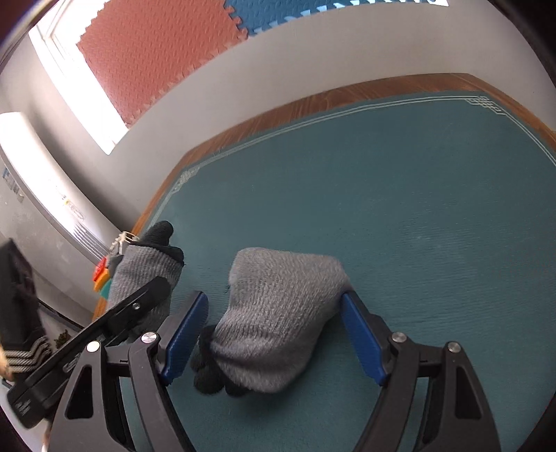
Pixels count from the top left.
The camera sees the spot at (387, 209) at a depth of 7in.
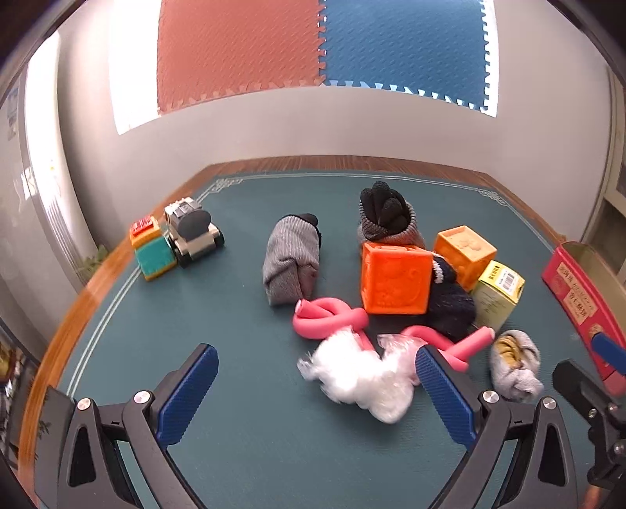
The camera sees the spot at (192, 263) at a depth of 11in.
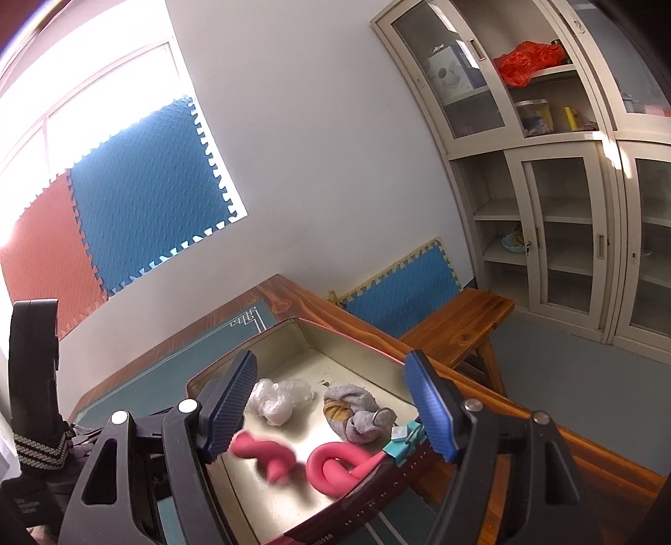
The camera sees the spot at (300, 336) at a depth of 14in.
